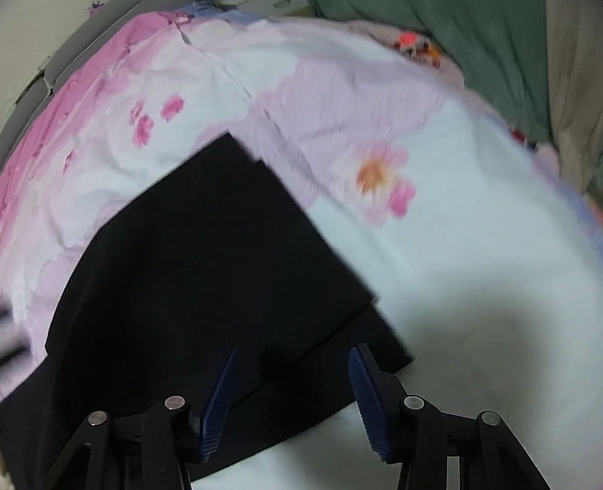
- Which of point column 484, row 331 and point column 381, row 56 is at the front, depth-wise?
= point column 484, row 331
- distance camera point column 315, row 102
(Unit: centimeters) Digits only.
= 21.1
- Is the gap between the camera and point column 473, row 240 smaller than 7 cm?
= no
- How do point column 90, row 115 and point column 288, row 176 compare, which is closer to the camera?
= point column 288, row 176
